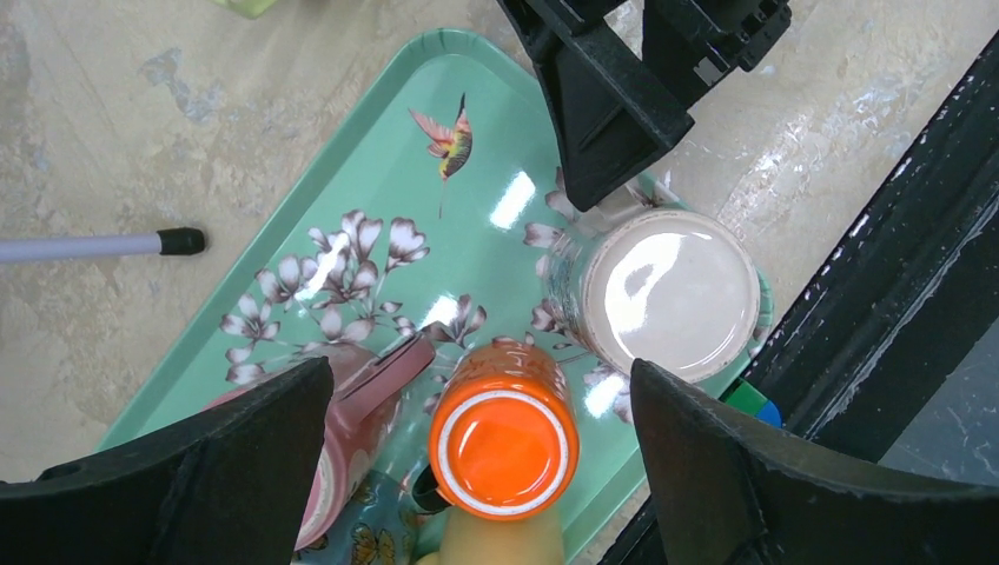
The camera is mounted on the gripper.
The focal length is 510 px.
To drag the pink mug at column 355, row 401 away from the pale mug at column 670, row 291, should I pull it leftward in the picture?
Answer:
yes
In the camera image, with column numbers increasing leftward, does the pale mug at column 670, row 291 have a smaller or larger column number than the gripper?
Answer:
smaller
